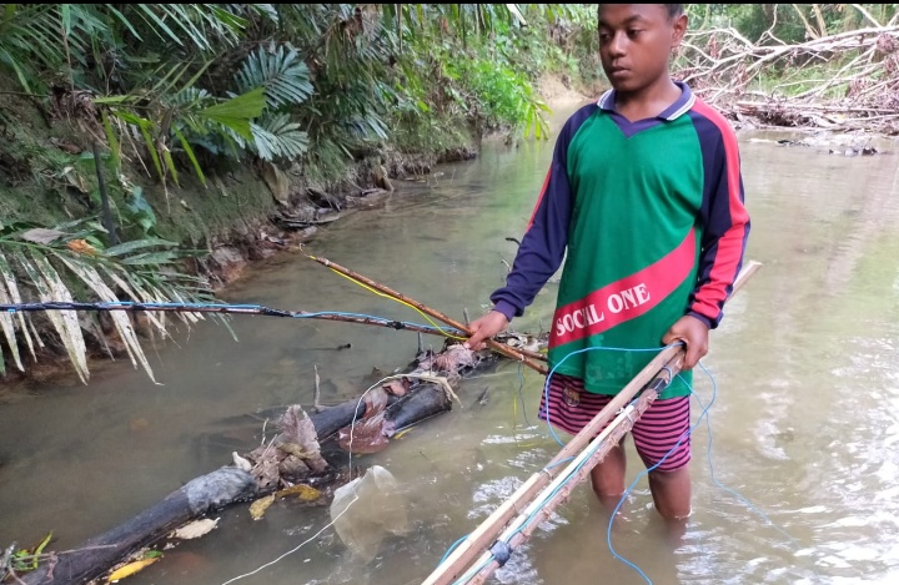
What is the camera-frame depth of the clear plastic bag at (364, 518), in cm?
192.1
